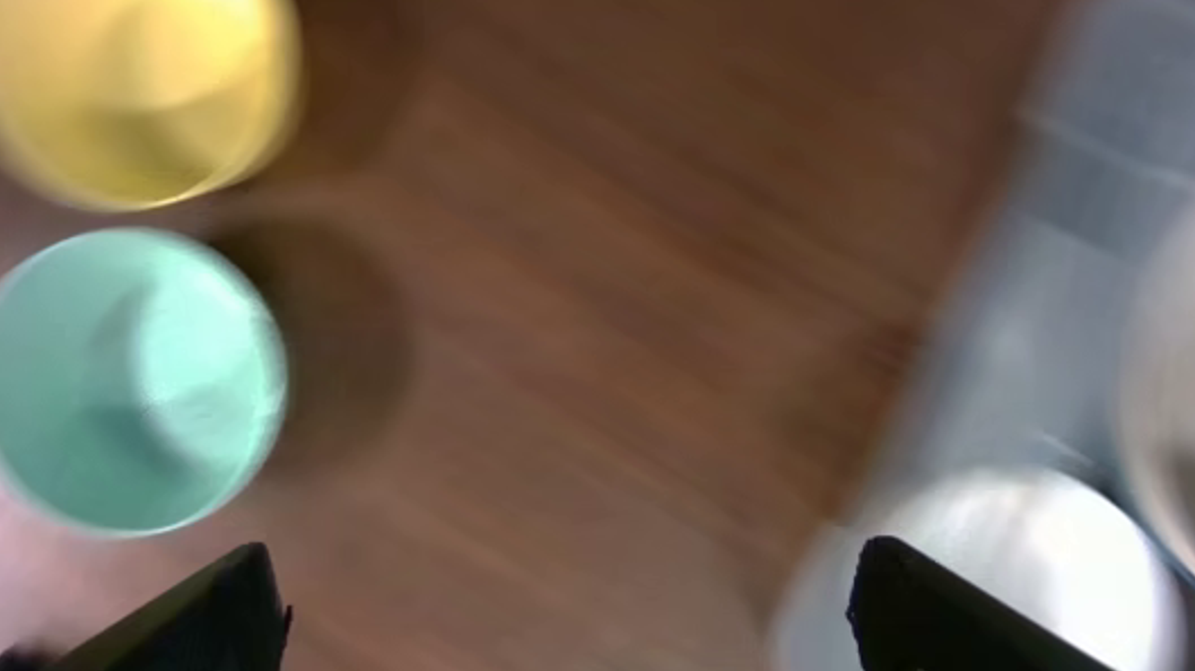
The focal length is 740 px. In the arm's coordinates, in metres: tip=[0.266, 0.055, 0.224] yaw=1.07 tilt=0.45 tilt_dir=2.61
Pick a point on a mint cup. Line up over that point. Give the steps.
Mint cup: pixel (129, 376)
Going straight down, the gripper lands at: (564, 390)
Offset right in the picture ≈ -0.194 m
Offset up in the picture ≈ 0.004 m
Picture right, in the arm's axes = (cos(yaw), sin(yaw)) = (cos(1.07), sin(1.07)) = (0.480, 0.877)
Picture up, in the arm's axes = (-sin(yaw), cos(yaw)) = (-0.877, 0.480)
Move = offset right × picture right + offset up × picture up = -0.194 × (0.480, 0.877) + 0.004 × (-0.877, 0.480) = (-0.097, -0.168) m
New position = tip + move = (0.266, 0.055) + (-0.097, -0.168) = (0.169, -0.113) m
Distance to move = √((-0.097)² + (-0.168)²) = 0.194 m
Lined up already (within 0.02 m)? 0.194 ≥ 0.02, so no
